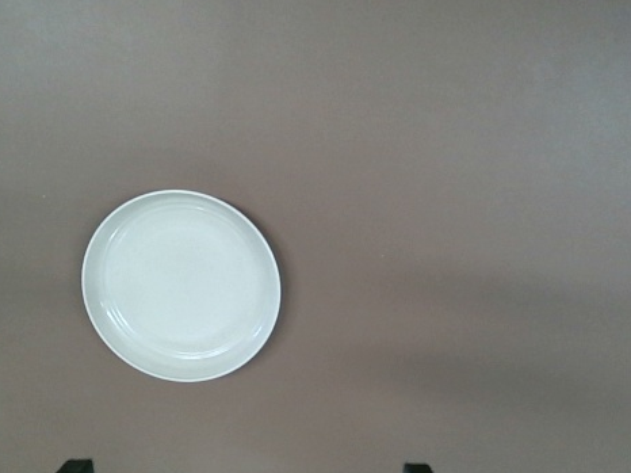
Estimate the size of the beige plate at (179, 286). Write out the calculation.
Real span ≈ 20.1 cm
Opposite edges: (81, 285), (280, 285)
Span in the image = 280 - 81 = 199 px
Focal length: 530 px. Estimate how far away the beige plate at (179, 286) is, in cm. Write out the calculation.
Distance = focal length · real span / span in the image = 530 · 20.1 / 199 = 53.5 cm
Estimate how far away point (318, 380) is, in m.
0.57
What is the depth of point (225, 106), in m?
0.49
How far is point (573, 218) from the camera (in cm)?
50.9
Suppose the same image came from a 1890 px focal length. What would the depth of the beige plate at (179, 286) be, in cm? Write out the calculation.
Distance = focal length · real span / span in the image = 1890 · 20.1 / 199 = 190.9 cm
